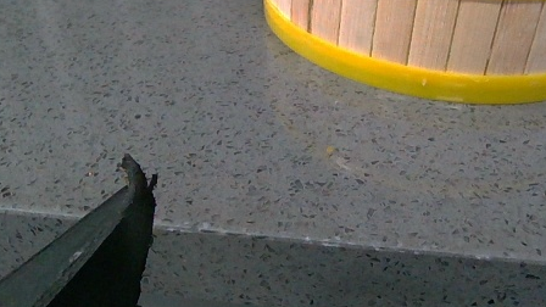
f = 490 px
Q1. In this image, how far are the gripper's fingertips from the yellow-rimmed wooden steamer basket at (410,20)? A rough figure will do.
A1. 132 millimetres

